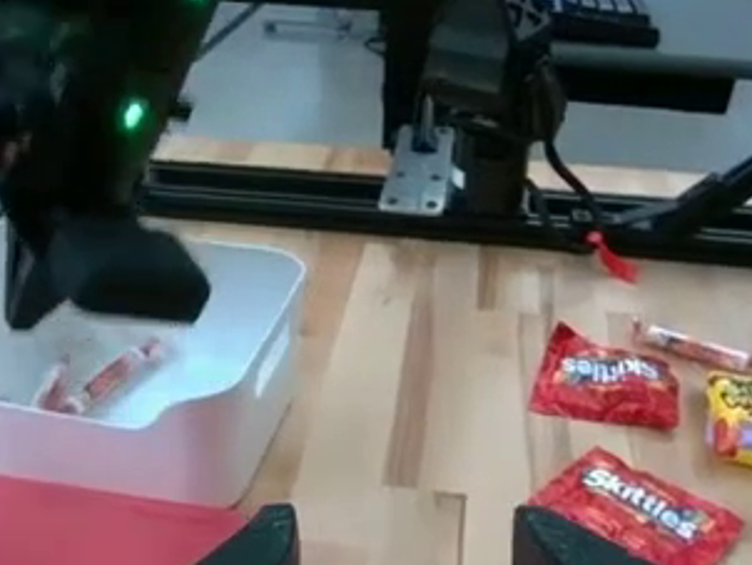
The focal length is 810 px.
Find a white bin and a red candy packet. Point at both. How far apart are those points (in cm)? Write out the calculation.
White bin: at (170, 444), depth ≈ 35.9 cm
Red candy packet: at (673, 528), depth ≈ 38.8 cm
Difference across the image ≈ 24.0 cm
Depth difference = 38.8 − 35.9 = 2.9 cm
Straight-line distance = √(difference across the image² + depth difference²) = √(24.0² + 2.9²) = 24.2 cm
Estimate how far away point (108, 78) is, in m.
0.318
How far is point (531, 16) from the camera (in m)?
0.530
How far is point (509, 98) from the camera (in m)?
0.540
